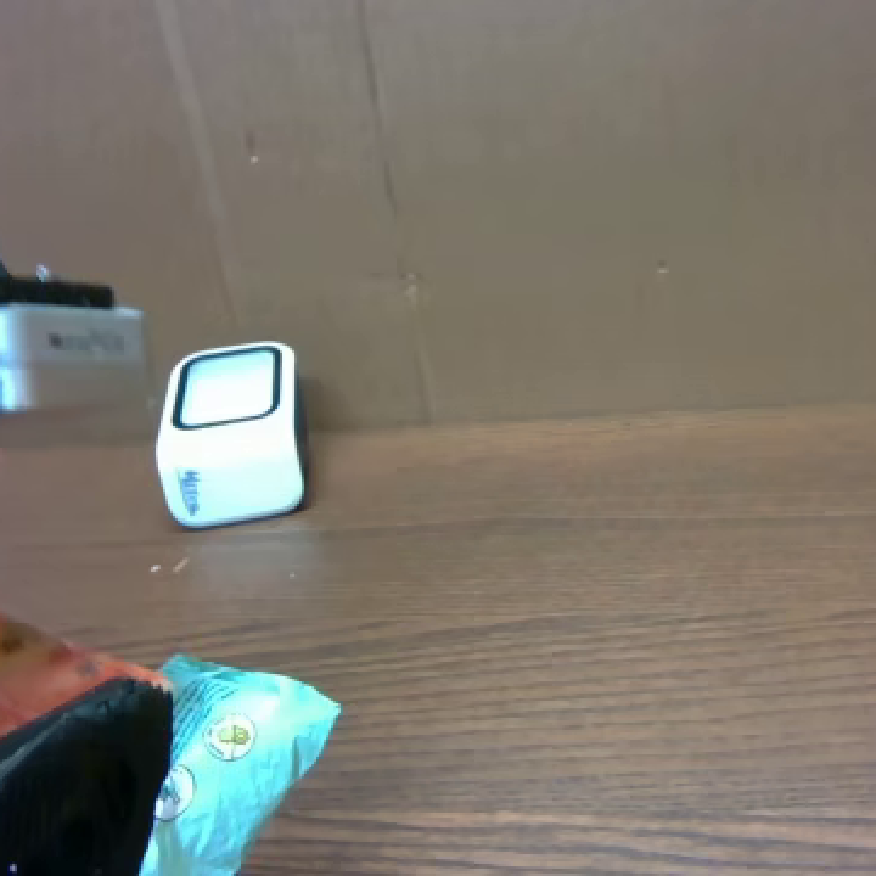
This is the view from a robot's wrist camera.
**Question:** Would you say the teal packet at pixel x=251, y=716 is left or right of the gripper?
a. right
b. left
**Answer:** b

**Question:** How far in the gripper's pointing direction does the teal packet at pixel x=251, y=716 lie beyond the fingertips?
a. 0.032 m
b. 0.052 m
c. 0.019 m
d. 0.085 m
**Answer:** d

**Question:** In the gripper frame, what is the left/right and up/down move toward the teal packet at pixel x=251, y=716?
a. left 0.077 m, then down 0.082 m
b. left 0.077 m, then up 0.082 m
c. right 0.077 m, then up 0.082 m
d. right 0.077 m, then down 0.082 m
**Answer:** a

